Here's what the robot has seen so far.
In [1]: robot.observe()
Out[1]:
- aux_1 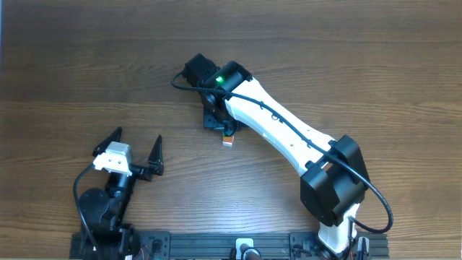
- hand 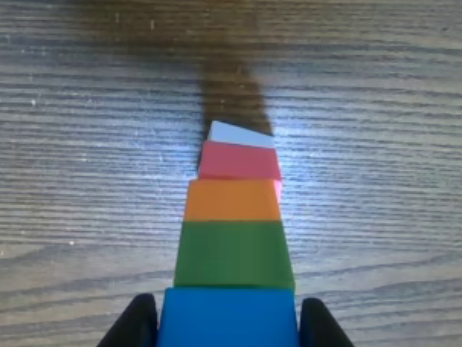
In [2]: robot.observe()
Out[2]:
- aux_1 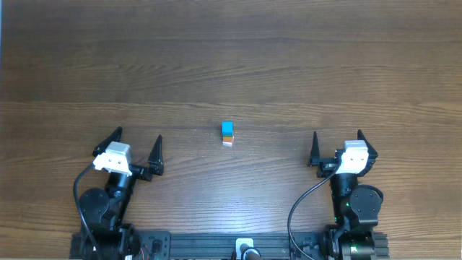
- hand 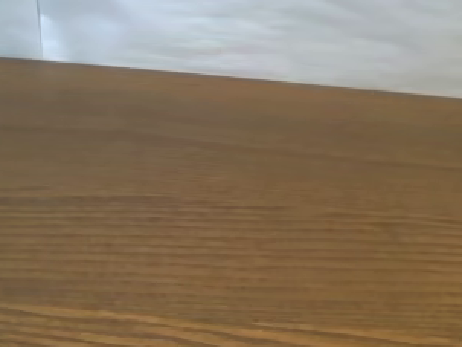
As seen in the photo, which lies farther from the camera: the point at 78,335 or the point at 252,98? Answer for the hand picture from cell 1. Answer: The point at 78,335.
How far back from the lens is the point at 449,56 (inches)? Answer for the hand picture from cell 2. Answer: 24.2 in.
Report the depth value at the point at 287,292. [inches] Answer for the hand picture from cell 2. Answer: 13.4 in.
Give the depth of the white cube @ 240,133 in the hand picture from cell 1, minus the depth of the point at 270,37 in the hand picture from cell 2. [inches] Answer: -16.2 in.
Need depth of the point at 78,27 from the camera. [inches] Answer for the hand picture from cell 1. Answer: 7.3 in.
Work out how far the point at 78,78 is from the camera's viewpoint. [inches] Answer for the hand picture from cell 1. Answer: 7.6 in.
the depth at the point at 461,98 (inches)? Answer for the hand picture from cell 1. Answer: 7.7 in.
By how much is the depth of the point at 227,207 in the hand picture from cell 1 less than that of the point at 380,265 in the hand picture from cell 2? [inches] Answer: 9.5 in.
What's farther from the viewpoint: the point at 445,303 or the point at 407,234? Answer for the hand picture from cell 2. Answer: The point at 407,234.
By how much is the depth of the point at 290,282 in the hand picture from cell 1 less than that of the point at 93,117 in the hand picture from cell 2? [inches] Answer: 16.4 in.
